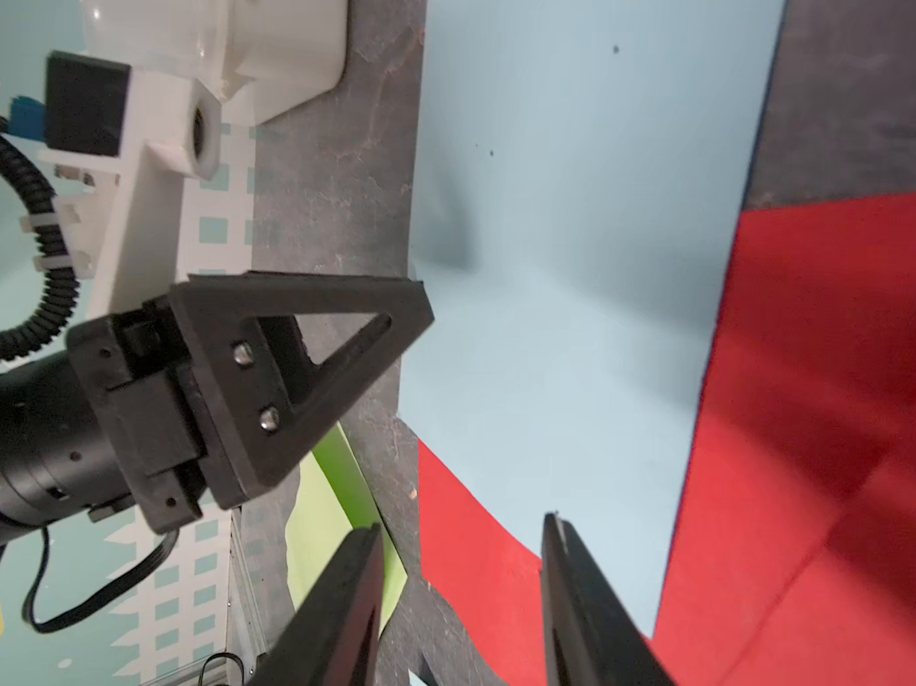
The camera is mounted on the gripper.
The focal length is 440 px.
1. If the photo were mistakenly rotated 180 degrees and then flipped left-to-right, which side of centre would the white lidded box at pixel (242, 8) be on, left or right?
left
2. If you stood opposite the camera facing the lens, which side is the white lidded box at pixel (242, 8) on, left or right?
right
